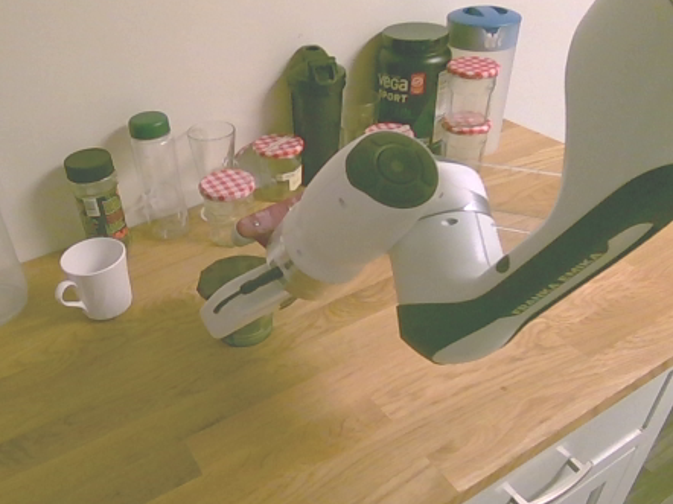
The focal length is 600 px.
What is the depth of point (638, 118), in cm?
30.0
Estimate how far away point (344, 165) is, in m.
0.452
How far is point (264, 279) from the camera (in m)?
0.551
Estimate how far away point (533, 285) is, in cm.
36.2
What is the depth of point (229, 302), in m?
0.549
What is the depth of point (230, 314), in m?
0.561
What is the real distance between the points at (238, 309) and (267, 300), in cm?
3.1
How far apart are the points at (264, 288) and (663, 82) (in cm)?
35.7
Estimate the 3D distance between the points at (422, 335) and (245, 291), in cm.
17.7
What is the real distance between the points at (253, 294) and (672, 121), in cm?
35.4
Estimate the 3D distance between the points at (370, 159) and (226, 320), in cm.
21.4
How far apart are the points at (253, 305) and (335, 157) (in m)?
0.164
